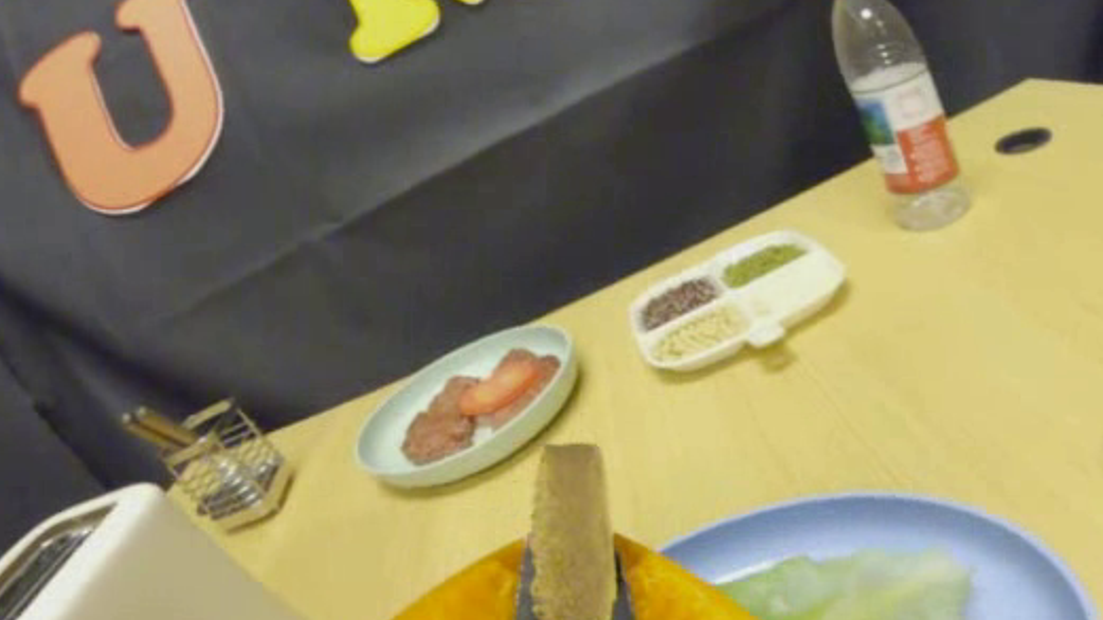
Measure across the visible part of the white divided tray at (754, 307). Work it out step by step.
Real span ≈ 17.1 cm
Edges: (637, 347), (836, 256)
Span in the image = √((836 - 637)² + (347 - 256)²) = 219 px
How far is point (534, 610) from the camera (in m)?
0.10
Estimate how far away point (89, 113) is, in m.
0.71
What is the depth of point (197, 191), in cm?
74.6
